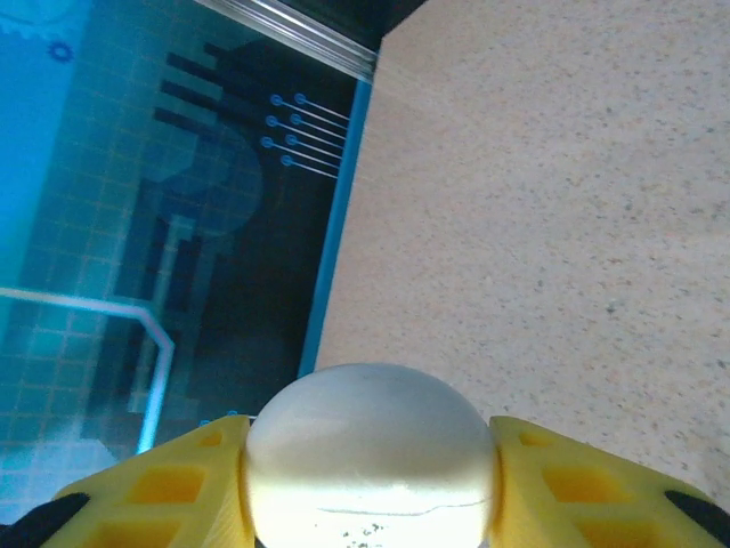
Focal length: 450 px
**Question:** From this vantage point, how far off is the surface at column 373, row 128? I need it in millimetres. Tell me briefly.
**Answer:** Roughly 696 millimeters.

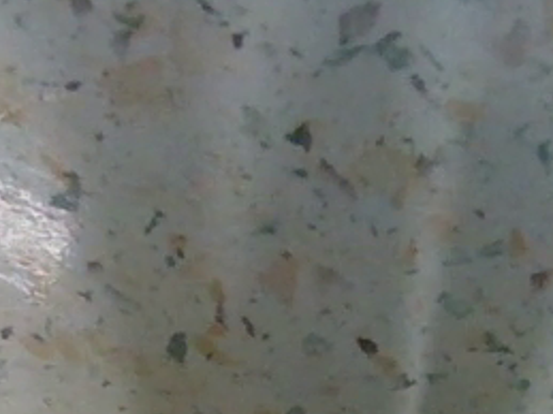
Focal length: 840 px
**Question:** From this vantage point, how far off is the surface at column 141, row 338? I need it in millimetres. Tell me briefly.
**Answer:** Roughly 76 millimeters.

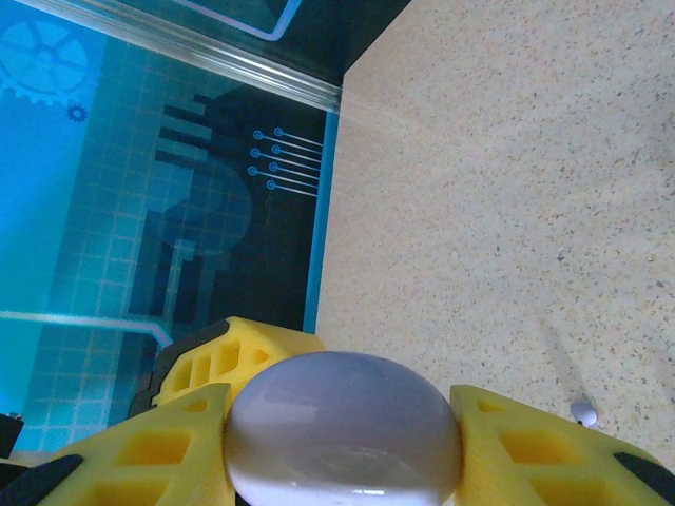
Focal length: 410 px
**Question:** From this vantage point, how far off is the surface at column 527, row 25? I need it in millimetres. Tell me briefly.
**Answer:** Roughly 391 millimeters.

